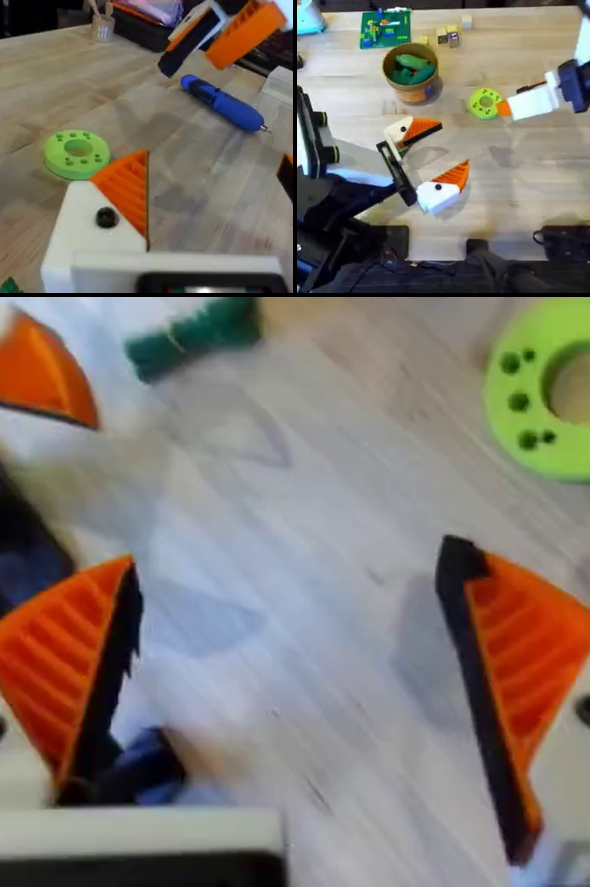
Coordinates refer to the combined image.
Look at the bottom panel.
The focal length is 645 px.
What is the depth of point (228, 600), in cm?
43.5
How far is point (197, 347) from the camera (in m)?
0.425
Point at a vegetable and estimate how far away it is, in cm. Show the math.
Position in the image: (196, 332)
Edges: (135, 367), (259, 308)
Span in the image = √((259 − 135)² + (367 − 308)²) = 137 px
True span ≈ 9.6 cm
Depth = focal length × true span / span in the image = 645 × 9.6 / 137 = 45.2 cm
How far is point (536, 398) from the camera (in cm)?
32.0
